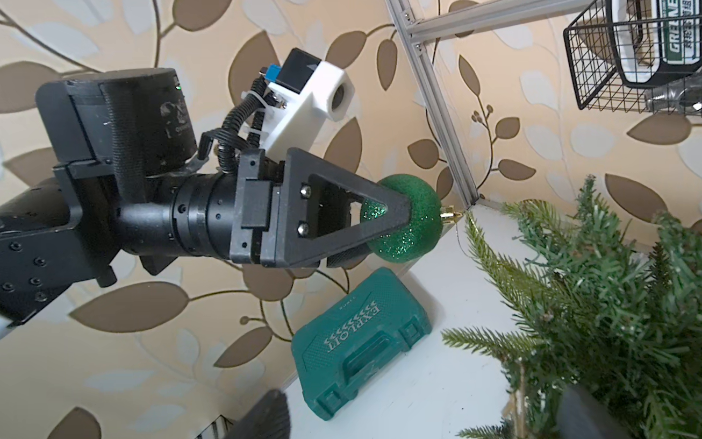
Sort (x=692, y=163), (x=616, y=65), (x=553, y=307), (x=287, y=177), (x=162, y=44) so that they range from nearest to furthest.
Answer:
(x=553, y=307) < (x=287, y=177) < (x=616, y=65) < (x=692, y=163) < (x=162, y=44)

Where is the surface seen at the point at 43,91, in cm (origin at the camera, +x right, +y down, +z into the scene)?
(-17.6, -7.1, 24.6)

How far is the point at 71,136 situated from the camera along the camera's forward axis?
250 mm

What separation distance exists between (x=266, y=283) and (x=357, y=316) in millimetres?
203

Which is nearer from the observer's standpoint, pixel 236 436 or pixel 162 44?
pixel 236 436

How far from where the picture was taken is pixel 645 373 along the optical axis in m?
0.158

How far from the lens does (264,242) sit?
222 millimetres

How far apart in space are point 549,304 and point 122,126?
0.270 m

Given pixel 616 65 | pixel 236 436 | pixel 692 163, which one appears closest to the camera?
pixel 236 436

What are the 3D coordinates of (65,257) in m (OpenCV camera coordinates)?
(-0.173, 0.021, 0.262)

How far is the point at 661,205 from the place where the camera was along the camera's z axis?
0.488 m

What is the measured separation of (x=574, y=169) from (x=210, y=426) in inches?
33.95

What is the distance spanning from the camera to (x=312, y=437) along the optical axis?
2.152ft

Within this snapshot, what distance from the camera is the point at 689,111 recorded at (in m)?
0.263

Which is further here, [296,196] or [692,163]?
[692,163]

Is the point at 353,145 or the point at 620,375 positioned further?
the point at 353,145

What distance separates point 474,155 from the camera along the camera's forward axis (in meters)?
0.831

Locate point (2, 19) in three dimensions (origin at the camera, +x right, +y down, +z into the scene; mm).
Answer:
(-445, -246, 555)

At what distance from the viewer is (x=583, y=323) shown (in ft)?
0.589

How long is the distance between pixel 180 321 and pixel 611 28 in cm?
78.6

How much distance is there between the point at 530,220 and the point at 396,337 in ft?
1.581

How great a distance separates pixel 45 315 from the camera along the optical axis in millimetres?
657

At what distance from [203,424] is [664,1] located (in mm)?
955
